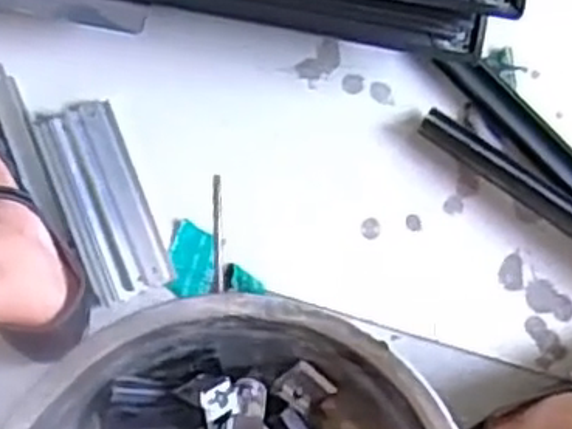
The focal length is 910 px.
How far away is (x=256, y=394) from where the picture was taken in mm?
359

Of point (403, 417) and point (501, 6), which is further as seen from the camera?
point (501, 6)

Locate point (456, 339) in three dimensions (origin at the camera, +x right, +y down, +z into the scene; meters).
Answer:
(0.145, 0.107, 0.793)

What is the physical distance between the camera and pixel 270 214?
2.604 ft

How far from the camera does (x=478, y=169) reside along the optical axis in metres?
0.802

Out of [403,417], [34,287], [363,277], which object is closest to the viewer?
[403,417]

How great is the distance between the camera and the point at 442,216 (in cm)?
79.8

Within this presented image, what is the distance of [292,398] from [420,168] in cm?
45.5

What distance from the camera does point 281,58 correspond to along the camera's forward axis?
0.799 m

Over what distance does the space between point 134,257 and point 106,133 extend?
108 millimetres

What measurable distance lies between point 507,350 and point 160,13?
41.3cm

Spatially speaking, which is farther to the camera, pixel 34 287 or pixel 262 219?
pixel 262 219

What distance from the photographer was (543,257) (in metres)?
0.805

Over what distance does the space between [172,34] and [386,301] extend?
293mm

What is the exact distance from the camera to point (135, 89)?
2.571ft

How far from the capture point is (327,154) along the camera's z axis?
79.8 centimetres

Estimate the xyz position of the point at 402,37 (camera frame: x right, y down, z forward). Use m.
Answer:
(0.094, -0.143, 0.754)

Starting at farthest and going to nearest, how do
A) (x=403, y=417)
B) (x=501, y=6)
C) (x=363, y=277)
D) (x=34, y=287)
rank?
(x=363, y=277)
(x=501, y=6)
(x=34, y=287)
(x=403, y=417)

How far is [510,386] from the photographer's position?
782mm

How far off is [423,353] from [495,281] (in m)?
0.087

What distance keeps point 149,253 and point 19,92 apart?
17.7 cm

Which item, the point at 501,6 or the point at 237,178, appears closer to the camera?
the point at 501,6

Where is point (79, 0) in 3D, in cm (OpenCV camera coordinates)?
(-16.4, -17.1, 72.1)
